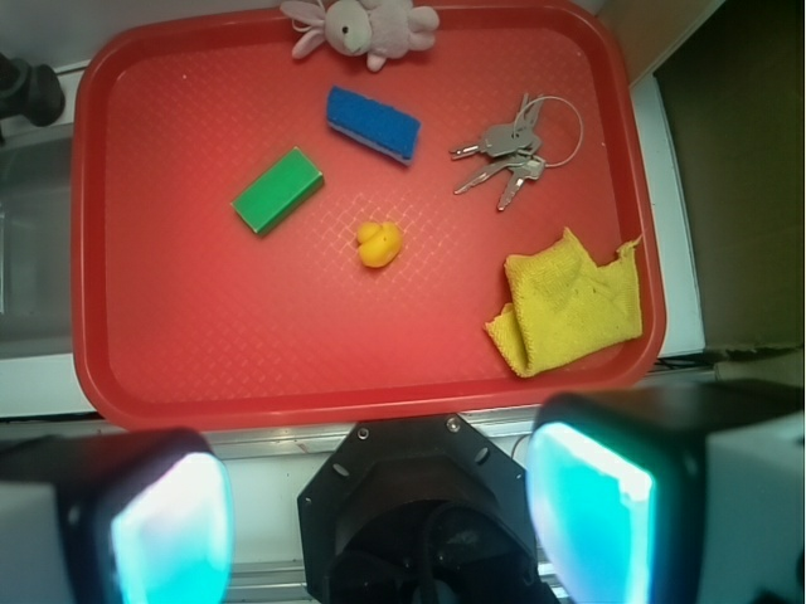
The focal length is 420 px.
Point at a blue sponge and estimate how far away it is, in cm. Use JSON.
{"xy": [374, 122], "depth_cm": 28.1}
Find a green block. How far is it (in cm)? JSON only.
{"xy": [278, 189], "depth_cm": 28.0}
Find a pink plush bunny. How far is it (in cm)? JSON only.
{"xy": [359, 25], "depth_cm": 27.7}
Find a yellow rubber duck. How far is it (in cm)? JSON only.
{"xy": [379, 243], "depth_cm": 26.4}
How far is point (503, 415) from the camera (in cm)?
28.7
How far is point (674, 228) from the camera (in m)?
0.305
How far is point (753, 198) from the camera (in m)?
0.249
